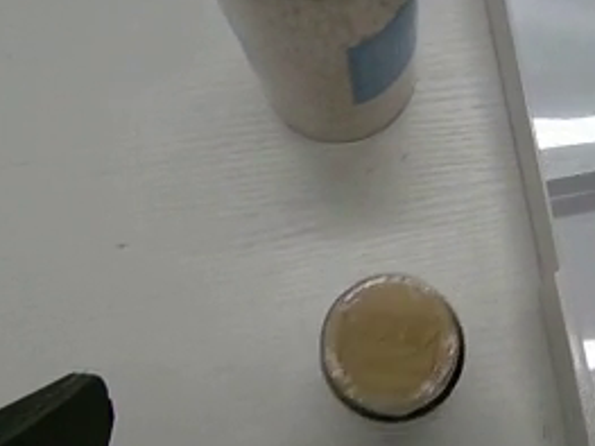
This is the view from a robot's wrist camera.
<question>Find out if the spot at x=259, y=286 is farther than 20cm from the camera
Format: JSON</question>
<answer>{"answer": true}</answer>
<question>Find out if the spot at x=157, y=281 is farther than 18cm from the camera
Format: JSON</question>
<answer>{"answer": true}</answer>
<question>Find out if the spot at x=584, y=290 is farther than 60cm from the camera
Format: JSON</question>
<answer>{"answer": false}</answer>
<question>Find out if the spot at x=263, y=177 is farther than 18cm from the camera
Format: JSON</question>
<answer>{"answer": true}</answer>
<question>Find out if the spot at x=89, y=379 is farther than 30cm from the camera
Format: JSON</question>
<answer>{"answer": false}</answer>
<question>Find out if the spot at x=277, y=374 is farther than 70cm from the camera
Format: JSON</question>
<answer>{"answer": false}</answer>
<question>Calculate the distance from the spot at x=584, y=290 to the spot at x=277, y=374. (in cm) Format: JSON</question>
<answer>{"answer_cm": 11.7}</answer>
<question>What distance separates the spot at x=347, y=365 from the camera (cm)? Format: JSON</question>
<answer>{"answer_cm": 17.4}</answer>
